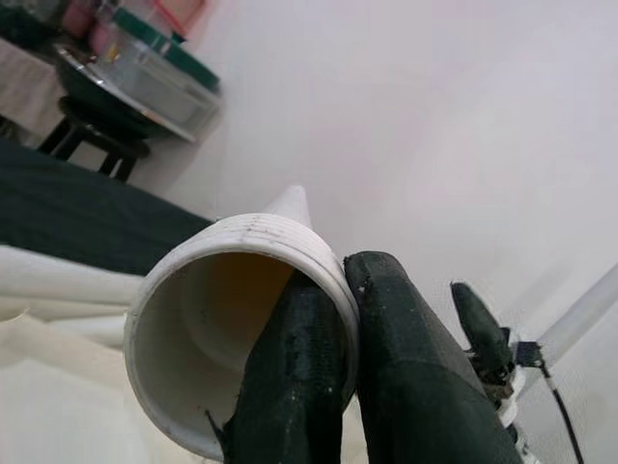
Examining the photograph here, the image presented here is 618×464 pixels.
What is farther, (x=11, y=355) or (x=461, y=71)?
(x=461, y=71)

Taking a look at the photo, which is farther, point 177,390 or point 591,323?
point 591,323

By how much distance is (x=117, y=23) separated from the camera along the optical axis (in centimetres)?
102.8

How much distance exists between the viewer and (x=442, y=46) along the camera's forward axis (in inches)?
34.36

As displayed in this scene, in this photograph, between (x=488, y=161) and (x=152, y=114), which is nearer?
(x=488, y=161)

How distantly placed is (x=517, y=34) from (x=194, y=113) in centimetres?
81.1

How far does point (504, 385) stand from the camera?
0.343m

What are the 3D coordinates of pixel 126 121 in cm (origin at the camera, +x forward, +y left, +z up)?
(101.1, 48.4, 28.2)

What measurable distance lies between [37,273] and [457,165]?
0.738m

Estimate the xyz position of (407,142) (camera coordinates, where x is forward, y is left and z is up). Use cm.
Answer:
(85.7, -20.3, 19.2)

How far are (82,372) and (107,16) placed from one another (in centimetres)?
115.6

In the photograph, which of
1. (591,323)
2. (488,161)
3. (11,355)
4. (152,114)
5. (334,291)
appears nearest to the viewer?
(334,291)

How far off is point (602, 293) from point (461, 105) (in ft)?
1.454

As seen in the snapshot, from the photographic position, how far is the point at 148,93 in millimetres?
1000

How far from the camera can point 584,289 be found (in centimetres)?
64.1

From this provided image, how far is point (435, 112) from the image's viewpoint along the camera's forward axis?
849mm

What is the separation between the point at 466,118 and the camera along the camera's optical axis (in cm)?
82.4

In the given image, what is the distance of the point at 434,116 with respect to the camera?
84.8 cm

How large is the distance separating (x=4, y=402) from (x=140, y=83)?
2.921 feet

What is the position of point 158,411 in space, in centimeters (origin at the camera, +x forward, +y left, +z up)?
(7.8, 3.1, -3.6)

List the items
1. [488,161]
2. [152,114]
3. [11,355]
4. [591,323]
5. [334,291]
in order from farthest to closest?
1. [152,114]
2. [488,161]
3. [591,323]
4. [11,355]
5. [334,291]

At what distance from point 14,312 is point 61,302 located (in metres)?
0.032

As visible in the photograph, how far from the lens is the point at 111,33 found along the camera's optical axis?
108.6cm
